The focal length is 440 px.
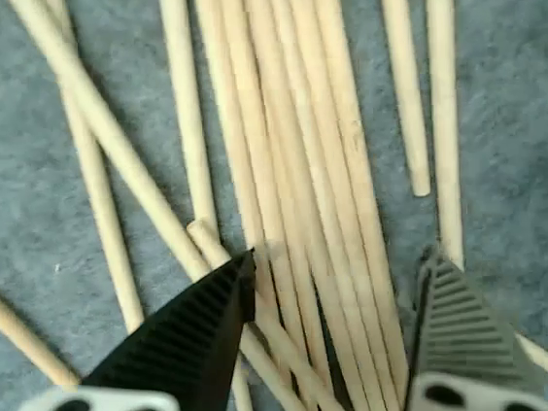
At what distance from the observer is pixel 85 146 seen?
113 millimetres

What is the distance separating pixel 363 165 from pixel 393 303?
0.048m

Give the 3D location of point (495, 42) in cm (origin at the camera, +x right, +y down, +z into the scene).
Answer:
(5.2, -3.8, 10.2)

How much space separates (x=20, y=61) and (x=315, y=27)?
7.1 centimetres

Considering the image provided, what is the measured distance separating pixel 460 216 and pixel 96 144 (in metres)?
0.100

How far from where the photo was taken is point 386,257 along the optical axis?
129 millimetres

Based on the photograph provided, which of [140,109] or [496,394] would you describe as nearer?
[496,394]

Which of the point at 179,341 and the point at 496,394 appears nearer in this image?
the point at 496,394

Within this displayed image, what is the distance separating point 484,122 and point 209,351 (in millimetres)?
86

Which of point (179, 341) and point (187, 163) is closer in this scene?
point (179, 341)

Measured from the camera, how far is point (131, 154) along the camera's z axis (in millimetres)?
114

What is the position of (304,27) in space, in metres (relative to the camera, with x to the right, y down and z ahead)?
(0.007, -0.041, 0.101)

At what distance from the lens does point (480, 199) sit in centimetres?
12.1

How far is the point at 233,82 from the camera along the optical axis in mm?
106

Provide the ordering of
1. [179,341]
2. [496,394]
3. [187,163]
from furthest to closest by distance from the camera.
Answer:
1. [187,163]
2. [179,341]
3. [496,394]

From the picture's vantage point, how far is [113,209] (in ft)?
0.400

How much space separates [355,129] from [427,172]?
0.077 ft

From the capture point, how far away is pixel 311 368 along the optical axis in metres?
0.146

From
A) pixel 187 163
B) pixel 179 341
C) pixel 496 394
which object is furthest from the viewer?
pixel 187 163

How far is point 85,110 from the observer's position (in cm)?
10.8

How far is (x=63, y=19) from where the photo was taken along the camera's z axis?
101mm

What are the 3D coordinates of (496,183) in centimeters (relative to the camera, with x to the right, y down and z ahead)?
(6.0, -0.6, 11.8)

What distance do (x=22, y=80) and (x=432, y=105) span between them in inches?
3.98
